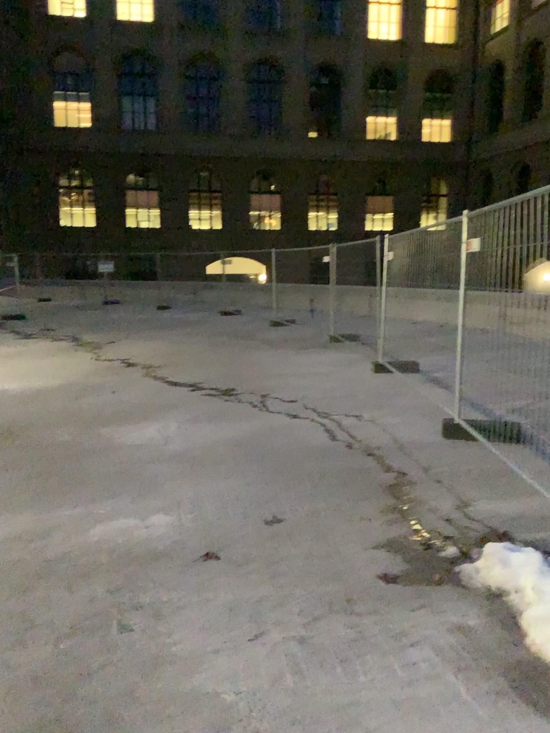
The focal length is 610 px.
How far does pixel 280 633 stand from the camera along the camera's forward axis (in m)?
2.47

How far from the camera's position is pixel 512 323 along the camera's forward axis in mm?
4219

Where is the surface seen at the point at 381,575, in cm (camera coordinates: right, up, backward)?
(52, -105, -294)

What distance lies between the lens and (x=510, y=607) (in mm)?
2611

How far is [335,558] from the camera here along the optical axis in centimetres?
313

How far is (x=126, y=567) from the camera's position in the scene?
9.91 ft

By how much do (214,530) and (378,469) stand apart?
1.54 m

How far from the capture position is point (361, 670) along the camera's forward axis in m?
2.24

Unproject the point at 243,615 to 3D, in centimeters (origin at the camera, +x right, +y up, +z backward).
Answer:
(-13, -110, -259)

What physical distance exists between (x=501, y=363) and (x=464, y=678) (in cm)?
256

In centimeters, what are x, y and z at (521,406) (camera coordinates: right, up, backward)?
(168, -33, -412)

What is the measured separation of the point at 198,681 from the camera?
7.15 ft

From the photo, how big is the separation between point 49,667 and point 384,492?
7.93ft

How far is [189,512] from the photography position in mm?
3730

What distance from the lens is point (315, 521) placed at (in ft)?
11.8

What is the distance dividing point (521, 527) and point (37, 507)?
115 inches

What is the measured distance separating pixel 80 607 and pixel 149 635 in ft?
1.31
